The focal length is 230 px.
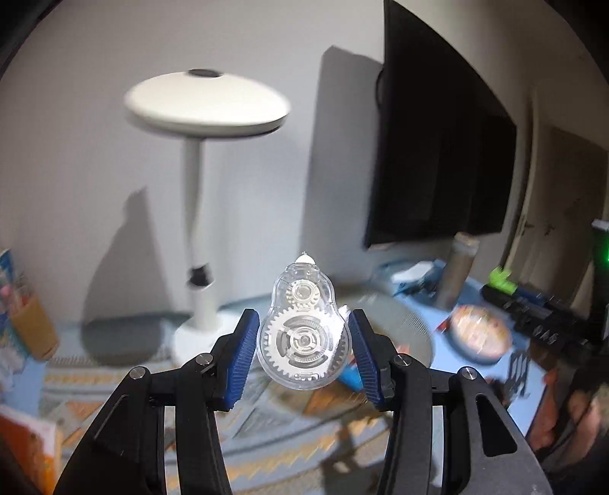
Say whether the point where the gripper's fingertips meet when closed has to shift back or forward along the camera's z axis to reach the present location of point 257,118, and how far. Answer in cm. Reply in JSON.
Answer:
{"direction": "forward", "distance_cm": 2.6}

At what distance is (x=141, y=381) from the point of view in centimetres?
5.8

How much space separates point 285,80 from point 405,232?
0.388 m

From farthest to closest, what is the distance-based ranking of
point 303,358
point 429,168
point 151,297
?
1. point 429,168
2. point 151,297
3. point 303,358

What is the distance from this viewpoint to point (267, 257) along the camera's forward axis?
47.2cm

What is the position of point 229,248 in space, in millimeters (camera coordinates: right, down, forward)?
(-136, -10, 428)

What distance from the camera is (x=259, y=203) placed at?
416 mm

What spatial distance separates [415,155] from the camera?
1.296 ft

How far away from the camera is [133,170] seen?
11.37 inches

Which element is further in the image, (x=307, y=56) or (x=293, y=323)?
(x=307, y=56)

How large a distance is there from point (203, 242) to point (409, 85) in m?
0.463

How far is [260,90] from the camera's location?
20.5 centimetres

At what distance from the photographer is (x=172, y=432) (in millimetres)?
214

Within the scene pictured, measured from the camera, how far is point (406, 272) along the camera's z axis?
0.576 meters

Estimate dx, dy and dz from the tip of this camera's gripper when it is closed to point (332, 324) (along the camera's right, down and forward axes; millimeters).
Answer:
(18, 6, 0)

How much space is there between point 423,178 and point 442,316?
0.346m

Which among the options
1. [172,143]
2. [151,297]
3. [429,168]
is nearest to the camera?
[172,143]

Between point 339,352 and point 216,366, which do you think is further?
point 339,352

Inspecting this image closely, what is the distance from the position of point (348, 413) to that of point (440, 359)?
23.3 centimetres

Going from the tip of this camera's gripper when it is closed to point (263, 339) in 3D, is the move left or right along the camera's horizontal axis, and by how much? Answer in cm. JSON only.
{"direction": "left", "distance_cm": 2.1}

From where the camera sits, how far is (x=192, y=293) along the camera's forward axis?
34.6cm

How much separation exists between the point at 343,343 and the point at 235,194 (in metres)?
0.337

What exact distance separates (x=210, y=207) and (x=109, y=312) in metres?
0.317

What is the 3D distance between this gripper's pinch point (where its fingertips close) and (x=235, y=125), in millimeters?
136

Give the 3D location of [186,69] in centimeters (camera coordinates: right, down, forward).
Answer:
(-18.5, -29.7, 25.2)

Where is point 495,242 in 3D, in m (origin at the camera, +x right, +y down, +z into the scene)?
(1.310, -0.081, 1.185)

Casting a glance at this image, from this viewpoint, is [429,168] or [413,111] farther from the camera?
[429,168]
